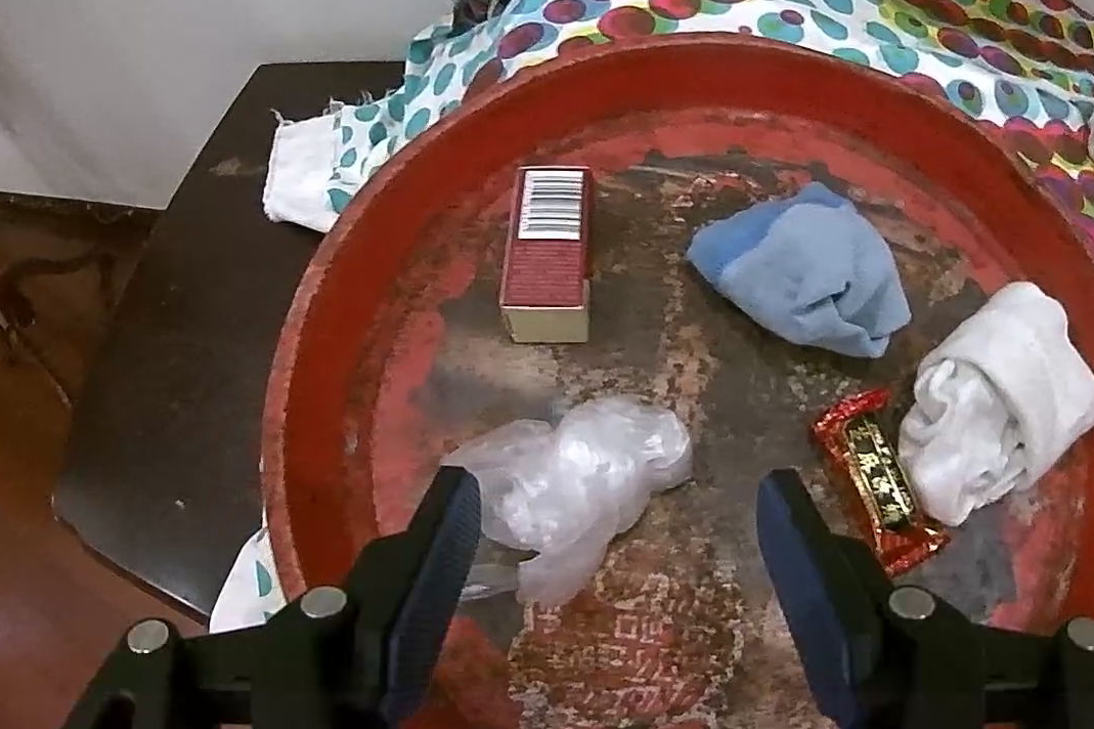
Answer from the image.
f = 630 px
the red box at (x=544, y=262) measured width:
0.030 m
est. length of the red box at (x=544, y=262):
0.068 m
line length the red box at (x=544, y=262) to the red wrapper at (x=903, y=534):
0.155 m
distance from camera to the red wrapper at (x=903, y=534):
0.184 m
